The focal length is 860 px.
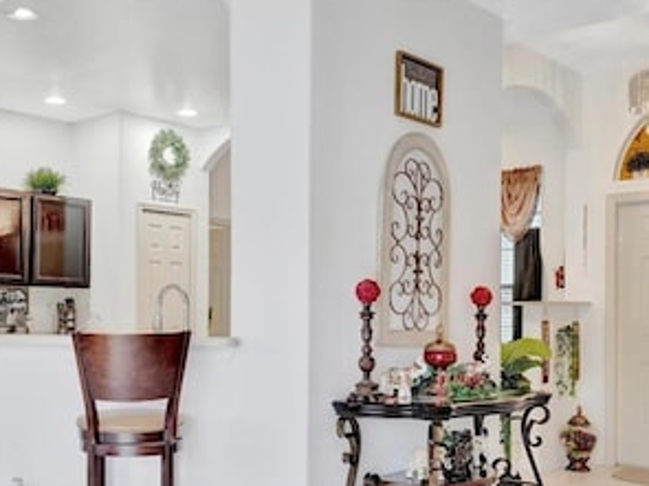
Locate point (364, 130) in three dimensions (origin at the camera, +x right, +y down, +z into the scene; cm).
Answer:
(16, -49, 388)

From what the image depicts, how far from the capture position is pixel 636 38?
5.93 meters

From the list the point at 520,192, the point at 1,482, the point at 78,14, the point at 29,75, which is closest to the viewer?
the point at 1,482

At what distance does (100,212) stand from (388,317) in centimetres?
390

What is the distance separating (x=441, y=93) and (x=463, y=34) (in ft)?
1.37

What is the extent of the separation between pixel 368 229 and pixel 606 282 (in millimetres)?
3270

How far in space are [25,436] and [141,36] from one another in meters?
2.75

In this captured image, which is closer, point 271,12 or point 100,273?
point 271,12

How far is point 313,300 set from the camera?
350 centimetres

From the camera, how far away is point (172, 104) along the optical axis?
22.5 feet

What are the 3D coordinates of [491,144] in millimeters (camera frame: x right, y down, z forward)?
(867, -516, 4785)

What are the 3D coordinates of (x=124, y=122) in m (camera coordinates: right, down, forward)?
(-1.68, -1.02, 7.12)

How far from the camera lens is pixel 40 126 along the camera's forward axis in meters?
7.17

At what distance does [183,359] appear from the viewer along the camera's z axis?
2.96 metres

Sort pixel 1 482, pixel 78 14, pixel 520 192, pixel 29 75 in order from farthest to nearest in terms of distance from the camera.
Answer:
pixel 520 192 → pixel 29 75 → pixel 78 14 → pixel 1 482

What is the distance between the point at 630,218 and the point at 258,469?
4096mm

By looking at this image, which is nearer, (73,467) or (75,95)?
(73,467)

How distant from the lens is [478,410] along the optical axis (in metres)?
3.66

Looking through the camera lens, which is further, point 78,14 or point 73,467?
point 78,14

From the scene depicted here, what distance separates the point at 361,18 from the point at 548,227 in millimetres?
3388

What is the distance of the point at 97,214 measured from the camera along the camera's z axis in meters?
7.15

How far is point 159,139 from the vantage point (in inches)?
289

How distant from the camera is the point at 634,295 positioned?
21.3ft
